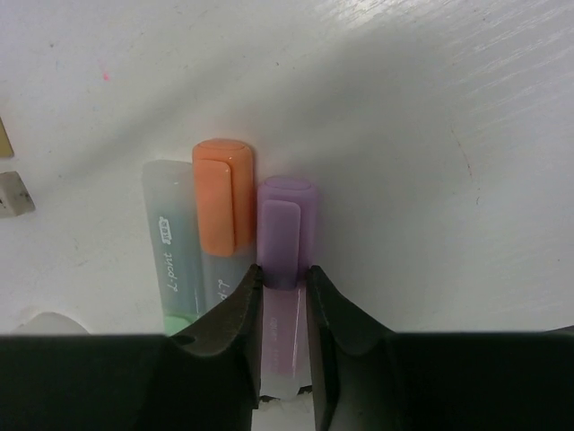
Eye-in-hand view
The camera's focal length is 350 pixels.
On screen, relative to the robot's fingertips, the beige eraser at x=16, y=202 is higher.
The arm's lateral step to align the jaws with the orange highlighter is 23 mm to the left.
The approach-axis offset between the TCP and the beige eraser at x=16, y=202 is 36 mm.
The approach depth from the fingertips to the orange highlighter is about 17 mm.
